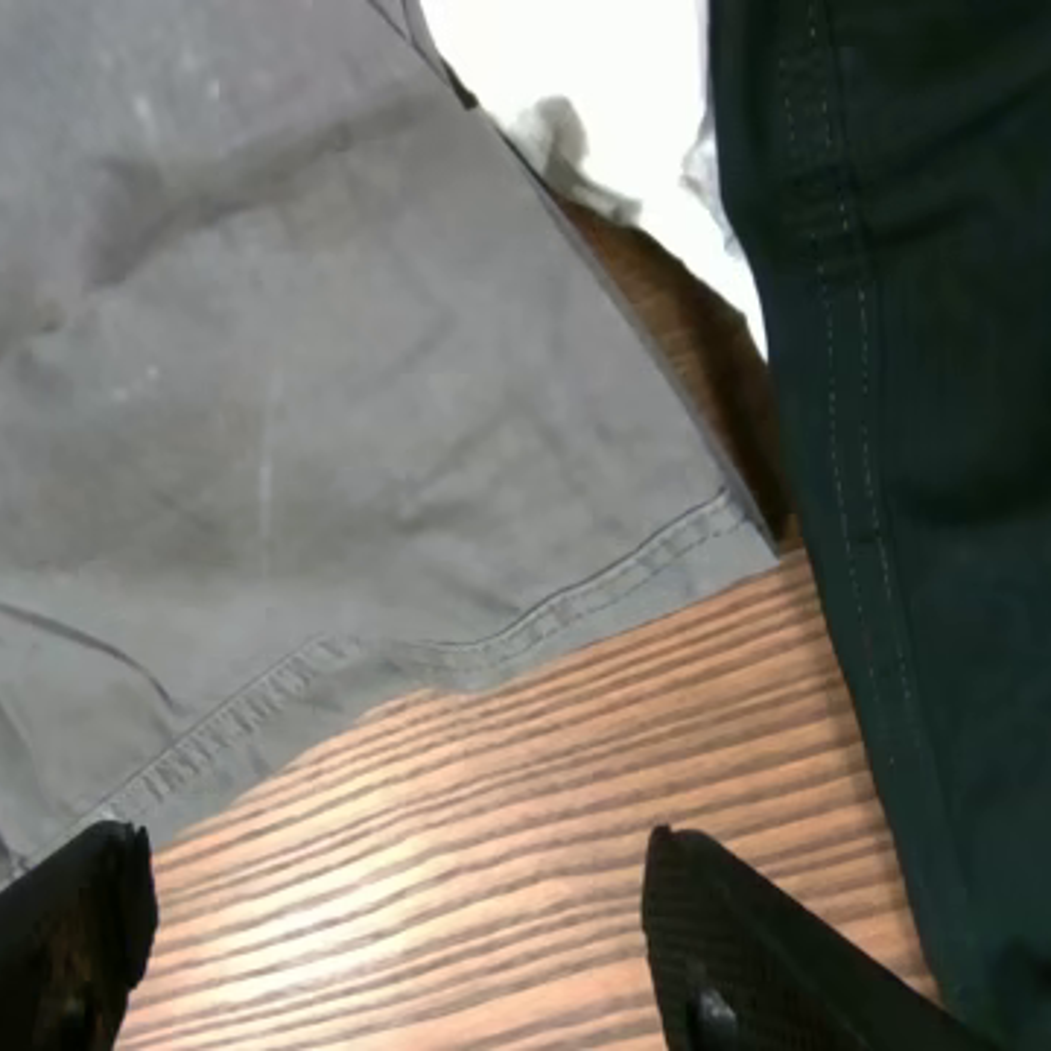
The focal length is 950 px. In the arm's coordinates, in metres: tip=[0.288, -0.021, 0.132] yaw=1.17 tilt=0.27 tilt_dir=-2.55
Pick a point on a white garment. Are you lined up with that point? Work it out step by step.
White garment: at (585, 77)
Spot straight below the gripper: (534, 507)
Error right in the picture: about 0.008 m
Error up in the picture: about 0.092 m
Picture right, in the arm's axes = (cos(yaw), sin(yaw)) = (cos(1.17), sin(1.17)) = (0.390, 0.921)
Picture up, in the arm's axes = (-sin(yaw), cos(yaw)) = (-0.921, 0.390)
Move = error right * picture right + error up * picture up = 0.008 * (0.390, 0.921) + 0.092 * (-0.921, 0.390) = (-0.082, 0.043) m
New position = tip + move = (0.288, -0.021) + (-0.082, 0.043) = (0.206, 0.022) m
Length of the move = sqrt((-0.082)^2 + 0.043^2) = 0.093 m
Lined up (within 0.02 m)? 0.093 >= 0.02, so no
